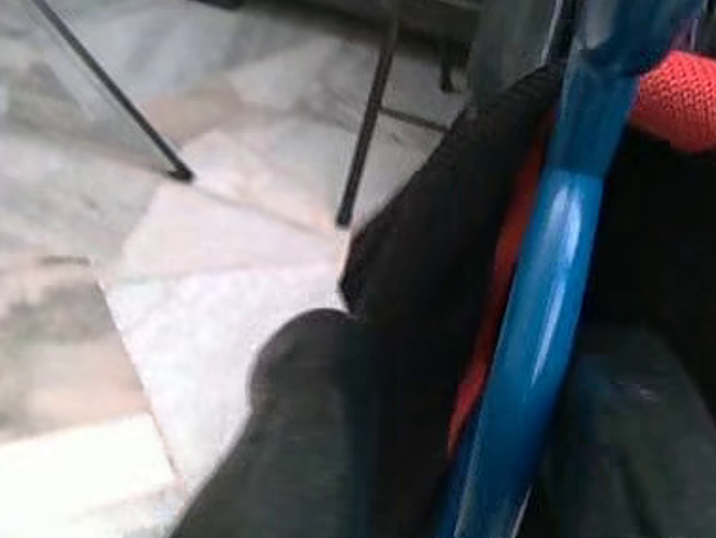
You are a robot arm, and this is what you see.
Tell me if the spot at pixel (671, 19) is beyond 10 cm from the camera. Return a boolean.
False
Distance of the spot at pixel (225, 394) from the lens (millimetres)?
966 mm, roughly.
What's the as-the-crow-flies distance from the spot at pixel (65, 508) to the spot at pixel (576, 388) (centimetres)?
About 88.7 cm.
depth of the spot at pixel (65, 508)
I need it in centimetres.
Close to 85.4 cm.
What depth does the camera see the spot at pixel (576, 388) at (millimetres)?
Around 82 mm.
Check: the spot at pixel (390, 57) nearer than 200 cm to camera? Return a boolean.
True
